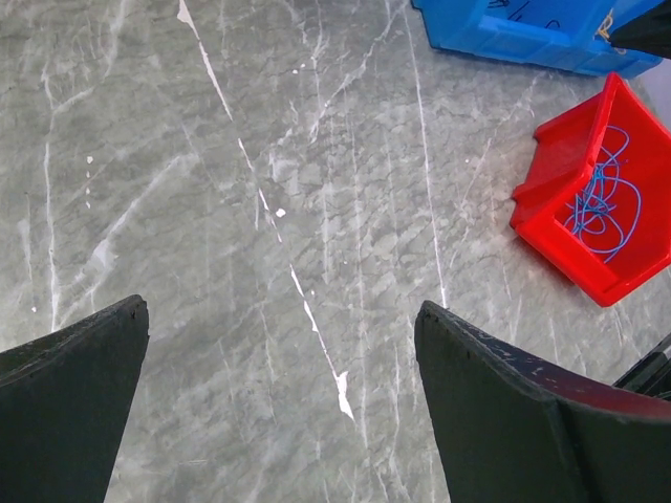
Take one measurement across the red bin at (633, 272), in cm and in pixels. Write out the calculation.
Actual size ≈ 17.5 cm
Opposite edges: (541, 124), (668, 265)
Apparent size = √((668 − 541)² + (265 − 124)²) = 190 px
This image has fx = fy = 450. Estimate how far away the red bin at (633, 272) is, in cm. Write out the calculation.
Distance = focal length × actual size / apparent size = 450 × 17.5 / 190 = 41.4 cm
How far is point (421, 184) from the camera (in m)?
0.389
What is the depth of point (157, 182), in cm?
29.2
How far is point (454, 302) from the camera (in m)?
0.373
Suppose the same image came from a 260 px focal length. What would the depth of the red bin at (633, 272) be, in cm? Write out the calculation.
Distance = focal length × actual size / apparent size = 260 × 17.5 / 190 = 23.9 cm
